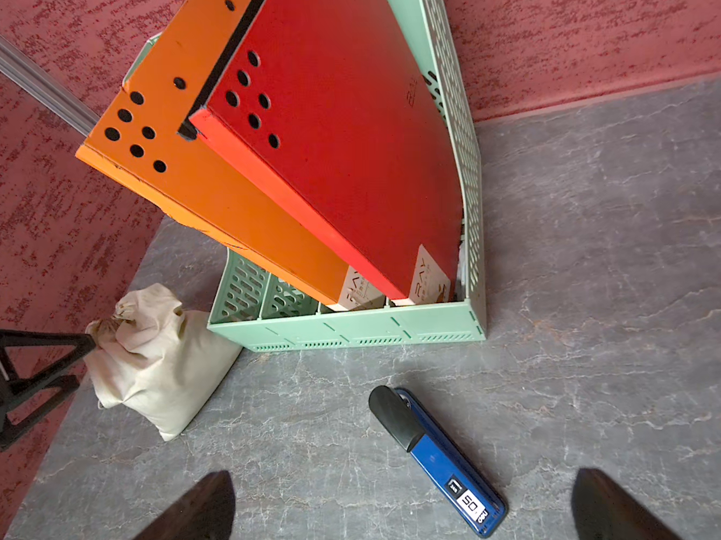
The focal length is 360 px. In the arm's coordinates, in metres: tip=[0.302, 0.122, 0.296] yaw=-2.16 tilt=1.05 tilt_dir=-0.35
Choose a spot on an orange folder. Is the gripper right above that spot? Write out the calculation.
Orange folder: at (165, 164)
Going straight down, the gripper lands at: (520, 512)
Offset right in the image ≈ -0.180 m
Offset up in the image ≈ 0.192 m
Image right, in the arm's axes = (cos(yaw), sin(yaw)) = (cos(-2.16), sin(-2.16)) = (-0.556, -0.831)
Image up, in the arm's axes = (-sin(yaw), cos(yaw)) = (0.831, -0.556)
Move = offset right * image right + offset up * image up = -0.180 * (-0.556, -0.831) + 0.192 * (0.831, -0.556) = (0.260, 0.043) m
Goal = tip + move = (0.302, 0.122) + (0.260, 0.043) = (0.562, 0.165) m
Distance to move = sqrt(0.260^2 + 0.043^2) = 0.264 m
Lined up (within 0.02 m)? 0.264 >= 0.02, so no
